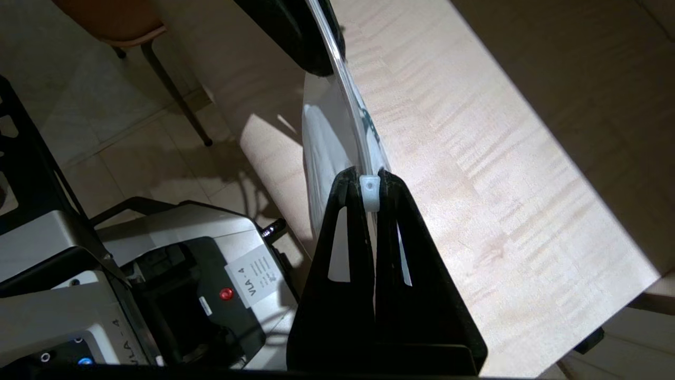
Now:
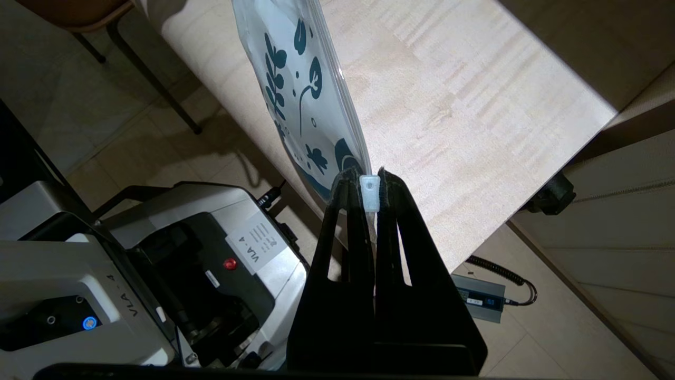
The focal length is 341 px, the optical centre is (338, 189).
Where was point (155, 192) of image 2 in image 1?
[160, 207]
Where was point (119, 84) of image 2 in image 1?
[136, 83]
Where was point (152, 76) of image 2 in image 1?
[175, 90]
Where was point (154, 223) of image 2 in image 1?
[154, 240]
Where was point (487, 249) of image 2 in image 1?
hidden
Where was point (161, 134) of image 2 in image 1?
[170, 141]
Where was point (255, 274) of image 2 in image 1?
[249, 308]
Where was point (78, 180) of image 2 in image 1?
[78, 173]
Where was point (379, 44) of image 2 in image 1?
[441, 170]
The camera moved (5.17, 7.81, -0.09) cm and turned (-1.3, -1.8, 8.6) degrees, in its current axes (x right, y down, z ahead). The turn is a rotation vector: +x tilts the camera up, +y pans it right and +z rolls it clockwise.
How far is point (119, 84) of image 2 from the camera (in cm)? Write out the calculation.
Match in image 1: (136, 83)
Lens distortion: small
Without the rotation = (136, 83) rotated by (1.3, 1.8, -8.6) degrees = (135, 107)
Shift in y = 107 − 84 = 23 px
Pixels from centre = 107 − 189 = -82 px
Depth = (focal length × move down − pixels from centre × move ahead) / shift = (341 × 7.81 − (-82) × (-0.09)) / 23 = (2663.21 − 7.38) / 23 = 2655.83 / 23 = 115.5 cm
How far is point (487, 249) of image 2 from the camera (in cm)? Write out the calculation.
Match in image 1: hidden, so can't triangulate
Depth by eye ≈ 107.7 cm
